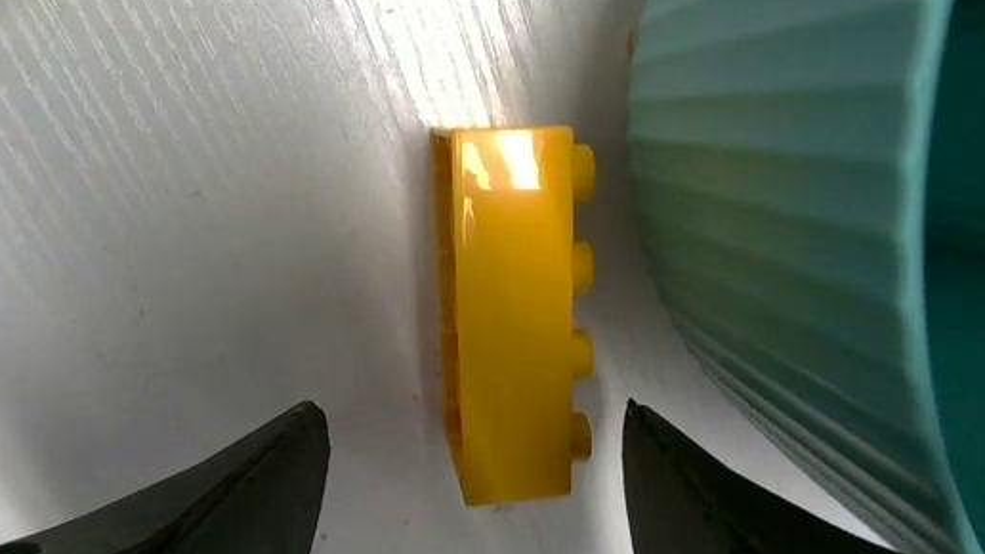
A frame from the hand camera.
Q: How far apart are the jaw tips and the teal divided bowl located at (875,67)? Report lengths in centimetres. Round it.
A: 10 centimeters
